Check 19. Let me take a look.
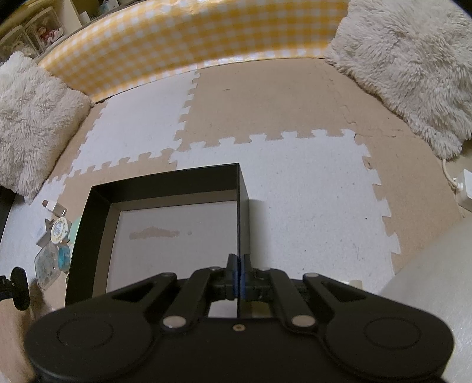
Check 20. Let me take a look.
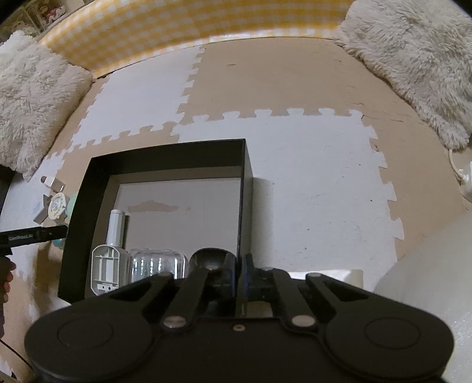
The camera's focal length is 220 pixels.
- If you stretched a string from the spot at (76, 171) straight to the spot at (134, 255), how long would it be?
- 23.9cm
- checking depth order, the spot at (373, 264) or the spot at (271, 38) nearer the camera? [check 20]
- the spot at (373, 264)
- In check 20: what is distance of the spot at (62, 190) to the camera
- 30.9cm
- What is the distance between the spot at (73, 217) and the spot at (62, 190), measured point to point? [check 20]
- 18.7cm
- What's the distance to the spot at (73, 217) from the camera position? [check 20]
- 19.6cm
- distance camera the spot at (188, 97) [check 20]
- 34.0cm
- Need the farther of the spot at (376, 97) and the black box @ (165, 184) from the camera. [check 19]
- the spot at (376, 97)
